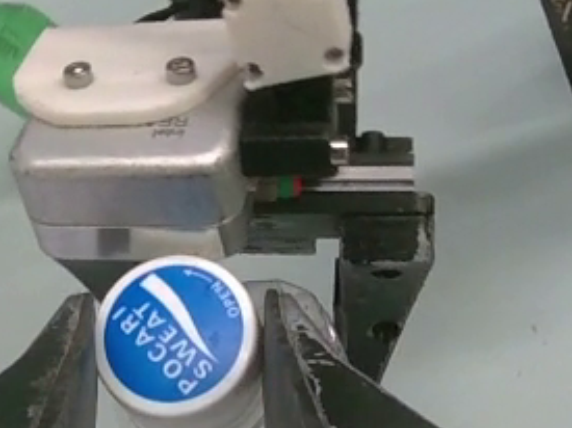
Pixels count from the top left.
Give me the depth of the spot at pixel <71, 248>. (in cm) Around 15.2 centimetres.
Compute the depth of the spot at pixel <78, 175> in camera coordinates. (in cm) About 13.7 centimetres from the camera.
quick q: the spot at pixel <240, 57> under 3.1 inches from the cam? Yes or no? no
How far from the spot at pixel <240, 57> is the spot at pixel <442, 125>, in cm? approx 37.0 centimetres
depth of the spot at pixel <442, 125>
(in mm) Roughly 490 millimetres from the viewpoint.
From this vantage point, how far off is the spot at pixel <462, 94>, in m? About 0.492 metres.
